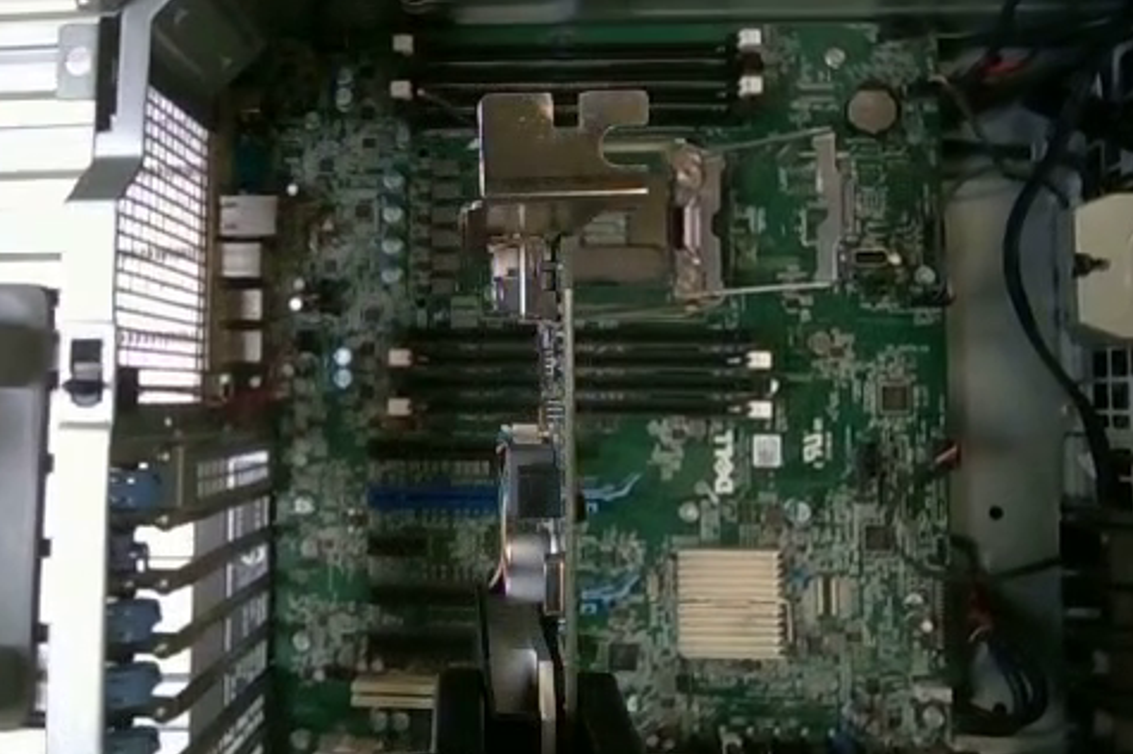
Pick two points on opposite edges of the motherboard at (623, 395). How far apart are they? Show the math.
True size ≈ 28.5 cm
Edge pixels: (280, 399), (943, 393)
Size in the image = √((943 - 280)² + (399 - 393)²) = 663 px
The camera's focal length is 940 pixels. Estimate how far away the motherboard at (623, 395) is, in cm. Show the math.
Depth = focal length × true size / size in the image = 940 × 28.5 / 663 = 40.4 cm
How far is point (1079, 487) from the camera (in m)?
0.393
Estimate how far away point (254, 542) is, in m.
0.387
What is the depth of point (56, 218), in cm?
44.7
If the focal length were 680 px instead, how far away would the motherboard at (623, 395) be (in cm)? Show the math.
Depth = focal length × true size / size in the image = 680 × 28.5 / 663 = 29.2 cm
